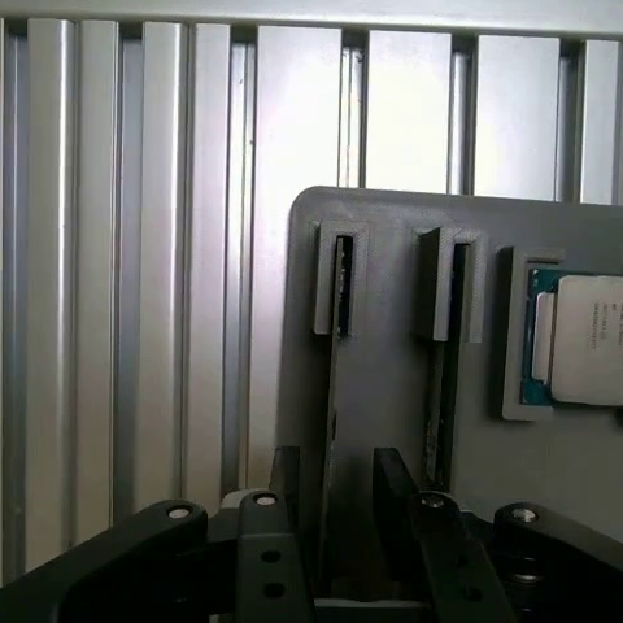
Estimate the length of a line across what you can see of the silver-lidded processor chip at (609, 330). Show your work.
Physical size ≈ 4.2 cm
Edges: (604, 404), (614, 277)
Size in pixels = √((614 − 604)² + (404 − 277)²) = 127 px
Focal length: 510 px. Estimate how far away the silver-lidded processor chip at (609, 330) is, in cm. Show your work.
Distance = focal length × physical size ÷ size in pixels = 510 × 4.2 ÷ 127 = 16.9 cm
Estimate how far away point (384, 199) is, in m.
0.178
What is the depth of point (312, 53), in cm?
18.4
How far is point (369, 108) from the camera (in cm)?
18.5
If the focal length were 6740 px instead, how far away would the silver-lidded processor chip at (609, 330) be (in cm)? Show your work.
Distance = focal length × physical size ÷ size in pixels = 6740 × 4.2 ÷ 127 = 222.9 cm
